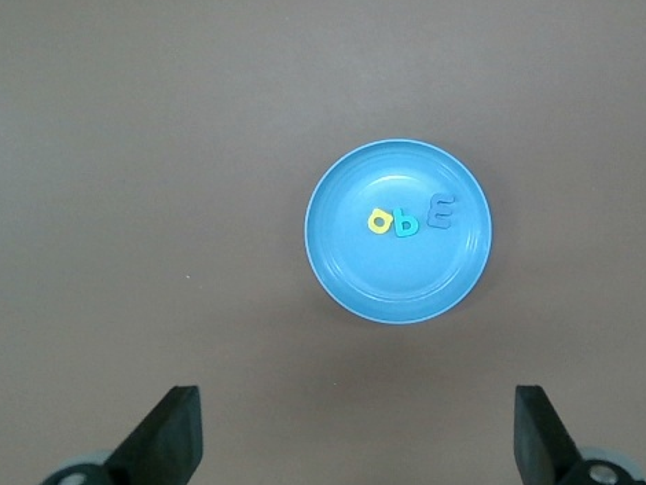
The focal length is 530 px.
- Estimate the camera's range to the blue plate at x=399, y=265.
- 58.2 centimeters.
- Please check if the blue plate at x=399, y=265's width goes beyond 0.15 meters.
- Yes.
